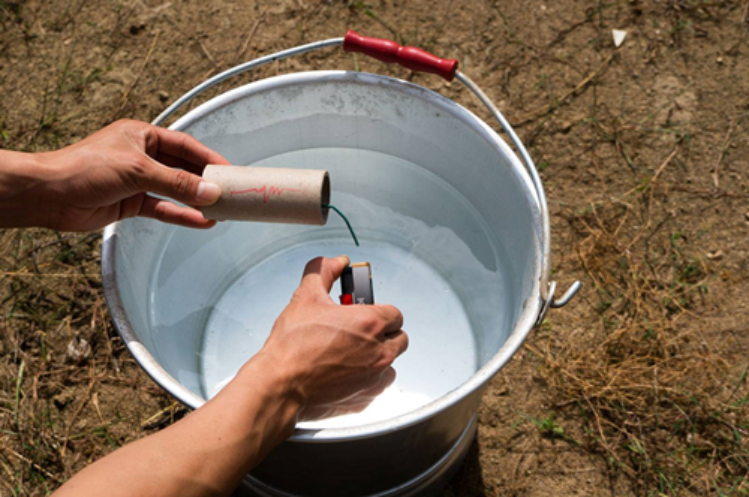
3D distance between the red plastic handle grip @ 400,54 and the bucket rim @ 405,418: 29.2 cm
width across the white paper tube @ 268,195: 4.0 cm
measured depth of the bucket rim @ 405,418: 65.4 cm
max dimension of the red plastic handle grip @ 400,54: 9.2 cm
true length of the white paper tube @ 268,195: 9.4 cm
